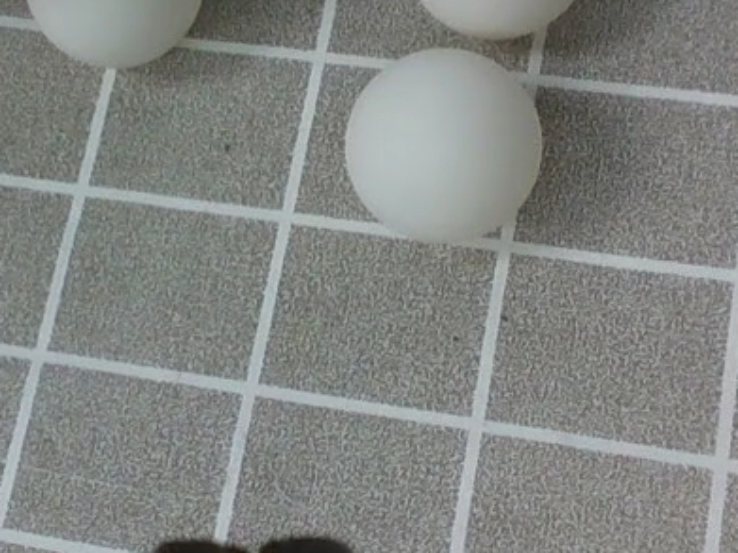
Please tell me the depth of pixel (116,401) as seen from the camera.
approximately 37.5 cm

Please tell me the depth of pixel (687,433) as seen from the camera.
approximately 36.1 cm

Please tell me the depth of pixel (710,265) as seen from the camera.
approximately 37.1 cm

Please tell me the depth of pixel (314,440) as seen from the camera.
approximately 36.8 cm

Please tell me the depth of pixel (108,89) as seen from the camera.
approximately 39.9 cm

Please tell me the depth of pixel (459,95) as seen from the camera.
approximately 34.9 cm

